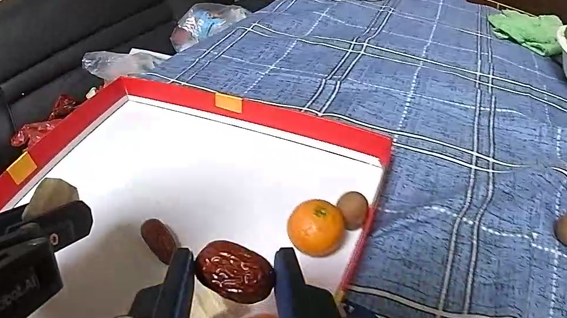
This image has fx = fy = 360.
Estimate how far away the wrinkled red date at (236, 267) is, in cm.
11.3
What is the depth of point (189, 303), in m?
0.10
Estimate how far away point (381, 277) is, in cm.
17.4
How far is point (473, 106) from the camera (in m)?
0.26
